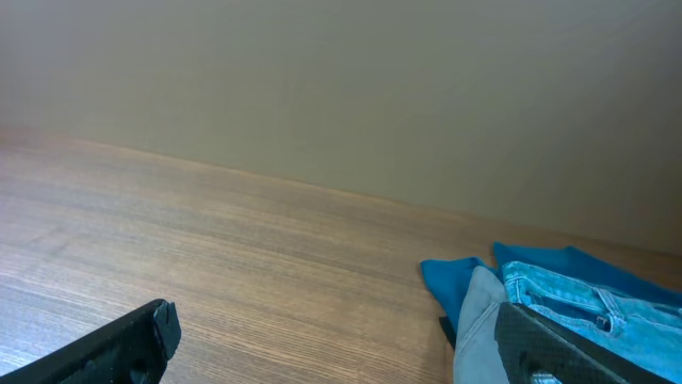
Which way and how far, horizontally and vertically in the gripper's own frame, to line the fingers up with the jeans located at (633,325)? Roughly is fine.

30 cm right, 20 cm down

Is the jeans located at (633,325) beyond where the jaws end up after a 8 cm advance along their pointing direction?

yes

